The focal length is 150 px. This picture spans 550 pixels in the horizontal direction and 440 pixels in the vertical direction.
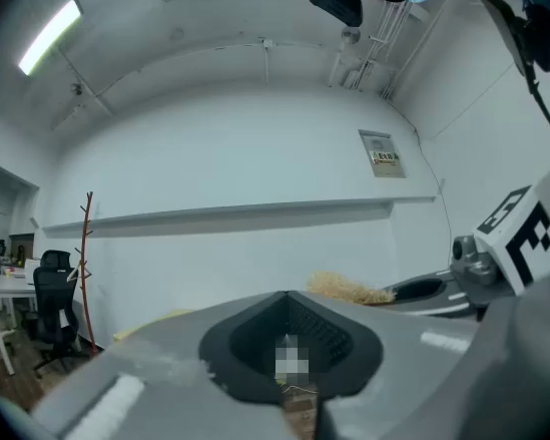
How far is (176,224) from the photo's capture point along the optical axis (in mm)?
1099

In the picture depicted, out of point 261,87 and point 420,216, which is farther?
point 261,87

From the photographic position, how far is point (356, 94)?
134.1 centimetres

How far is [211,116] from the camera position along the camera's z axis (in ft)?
3.824

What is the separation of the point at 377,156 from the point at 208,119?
1.575 meters

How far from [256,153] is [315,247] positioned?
82.4 centimetres

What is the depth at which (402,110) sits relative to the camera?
1.290 metres

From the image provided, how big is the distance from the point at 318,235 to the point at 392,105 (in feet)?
6.679

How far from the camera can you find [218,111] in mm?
1181

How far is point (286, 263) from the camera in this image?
3.477 feet

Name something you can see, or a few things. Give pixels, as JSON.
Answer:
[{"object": "scrubber", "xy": [347, 287]}]

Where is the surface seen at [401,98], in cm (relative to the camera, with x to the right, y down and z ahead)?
(162.7, -155.4, 124.5)

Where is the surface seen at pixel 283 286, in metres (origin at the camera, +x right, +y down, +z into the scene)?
(0.055, 0.468, 1.024)

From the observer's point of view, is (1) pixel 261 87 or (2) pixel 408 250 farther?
(1) pixel 261 87

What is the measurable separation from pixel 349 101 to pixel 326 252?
1.624m

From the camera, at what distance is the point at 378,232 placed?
1.116m

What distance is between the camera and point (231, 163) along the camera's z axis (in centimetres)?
105.3
